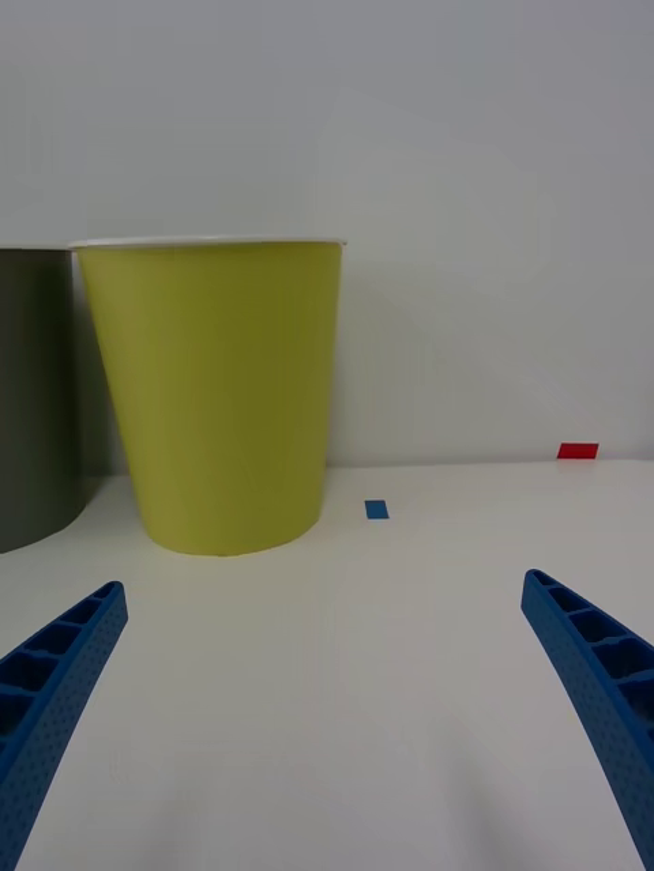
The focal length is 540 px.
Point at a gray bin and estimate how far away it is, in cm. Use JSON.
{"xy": [40, 440], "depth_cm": 41.8}
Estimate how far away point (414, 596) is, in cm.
35.8
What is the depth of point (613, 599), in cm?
35.1
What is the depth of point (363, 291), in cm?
52.6
